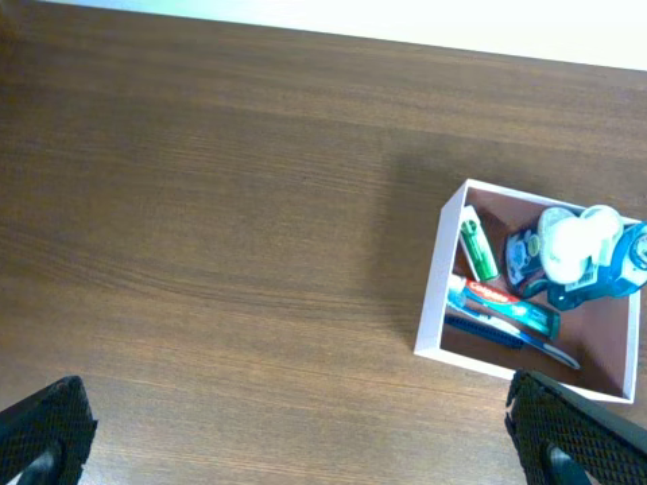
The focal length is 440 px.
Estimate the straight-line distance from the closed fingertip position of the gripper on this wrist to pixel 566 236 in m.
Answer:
0.407

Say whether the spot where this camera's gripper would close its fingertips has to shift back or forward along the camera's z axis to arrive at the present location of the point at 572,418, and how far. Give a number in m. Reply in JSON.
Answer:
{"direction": "back", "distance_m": 0.019}

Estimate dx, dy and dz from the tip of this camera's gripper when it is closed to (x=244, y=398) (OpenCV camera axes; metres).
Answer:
(-0.086, 0.144, 0.402)

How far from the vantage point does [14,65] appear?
2.040 ft

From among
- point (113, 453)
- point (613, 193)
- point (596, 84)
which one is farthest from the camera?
point (596, 84)

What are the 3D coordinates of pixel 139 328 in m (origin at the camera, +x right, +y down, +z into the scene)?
(-0.221, 0.103, 0.517)

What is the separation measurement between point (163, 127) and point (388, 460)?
0.508m

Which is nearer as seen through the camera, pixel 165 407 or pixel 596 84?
pixel 165 407

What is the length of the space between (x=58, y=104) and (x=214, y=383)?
450 mm

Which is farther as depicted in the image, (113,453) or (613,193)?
(613,193)

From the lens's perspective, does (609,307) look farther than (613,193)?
No

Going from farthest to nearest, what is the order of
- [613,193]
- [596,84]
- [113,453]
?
[596,84] → [613,193] → [113,453]

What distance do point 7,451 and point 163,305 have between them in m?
0.483

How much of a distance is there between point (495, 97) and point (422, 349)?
14.65 inches

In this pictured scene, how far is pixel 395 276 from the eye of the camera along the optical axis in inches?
21.36

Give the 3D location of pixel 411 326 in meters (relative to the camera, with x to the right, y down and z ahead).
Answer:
(0.105, 0.100, 0.525)

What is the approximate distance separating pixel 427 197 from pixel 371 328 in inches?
7.32

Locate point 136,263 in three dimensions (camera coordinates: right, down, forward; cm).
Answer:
(-23.5, 2.6, 54.0)

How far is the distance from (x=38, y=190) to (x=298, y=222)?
35.0cm

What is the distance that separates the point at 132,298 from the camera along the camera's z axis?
0.527 metres

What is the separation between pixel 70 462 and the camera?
0.280ft

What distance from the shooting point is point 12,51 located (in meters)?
0.629

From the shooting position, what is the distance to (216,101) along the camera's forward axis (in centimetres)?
61.1

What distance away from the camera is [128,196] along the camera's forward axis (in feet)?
1.857

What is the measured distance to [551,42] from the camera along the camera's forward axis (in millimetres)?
614

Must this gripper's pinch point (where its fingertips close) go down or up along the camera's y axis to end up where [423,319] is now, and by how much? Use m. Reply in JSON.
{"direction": "down", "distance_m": 0.056}

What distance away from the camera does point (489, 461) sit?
1.589ft
